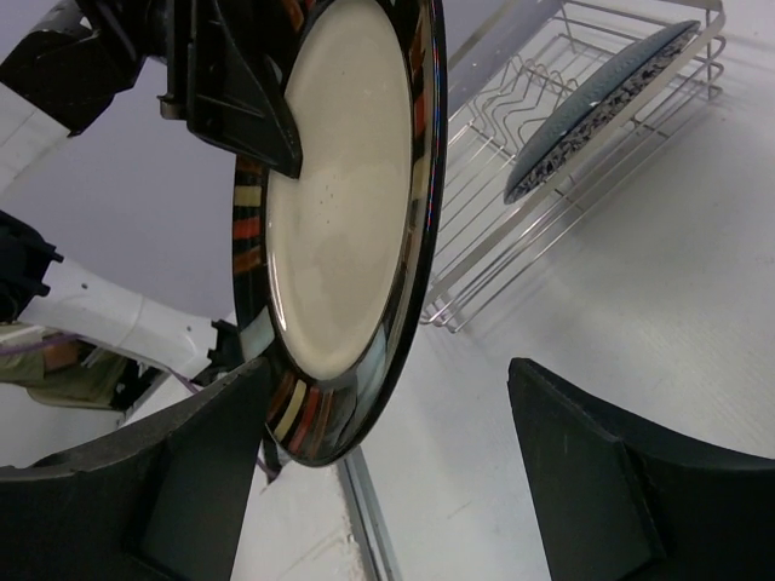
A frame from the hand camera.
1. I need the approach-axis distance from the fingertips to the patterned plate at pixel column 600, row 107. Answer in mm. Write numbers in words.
two hundred fifty-two millimetres
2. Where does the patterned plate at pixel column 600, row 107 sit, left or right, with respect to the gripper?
right
